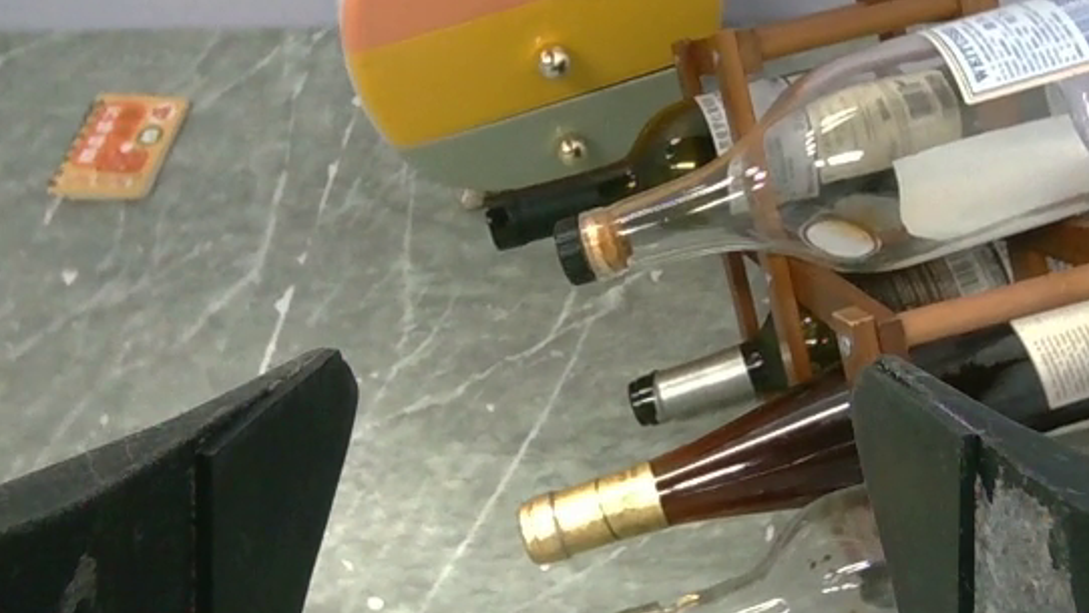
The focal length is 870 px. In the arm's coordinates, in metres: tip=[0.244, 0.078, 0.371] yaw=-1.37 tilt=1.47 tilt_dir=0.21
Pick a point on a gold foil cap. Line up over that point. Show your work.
Gold foil cap: at (593, 515)
Where the gripper would land: (660, 606)
Offset right in the picture ≈ -0.031 m
Offset up in the picture ≈ 0.051 m
Picture right, in the arm's axes = (cos(yaw), sin(yaw)) = (cos(-1.37), sin(-1.37)) = (0.199, -0.980)
Picture up, in the arm's axes = (-sin(yaw), cos(yaw)) = (0.980, 0.199)
Move = offset right * picture right + offset up * picture up = -0.031 * (0.199, -0.980) + 0.051 * (0.980, 0.199) = (0.044, 0.041) m
Goal = tip + move = (0.244, 0.078) + (0.044, 0.041) = (0.288, 0.119) m
Length of the move = sqrt(0.044^2 + 0.041^2) = 0.060 m
Already lined up (within 0.02 m)? 0.060 >= 0.02, so no
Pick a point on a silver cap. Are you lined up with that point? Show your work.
Silver cap: at (712, 380)
Where the gripper would land: (660, 606)
Offset right in the picture ≈ 0.022 m
Offset up in the picture ≈ 0.152 m
Picture right, in the arm's axes = (cos(yaw), sin(yaw)) = (cos(-1.37), sin(-1.37)) = (0.199, -0.980)
Picture up, in the arm's axes = (-sin(yaw), cos(yaw)) = (0.980, 0.199)
Move = offset right * picture right + offset up * picture up = 0.022 * (0.199, -0.980) + 0.152 * (0.980, 0.199) = (0.153, 0.009) m
Goal = tip + move = (0.244, 0.078) + (0.153, 0.009) = (0.397, 0.087) m
Length of the move = sqrt(0.153^2 + 0.009^2) = 0.153 m
Lined up (within 0.02 m)? 0.153 >= 0.02, so no
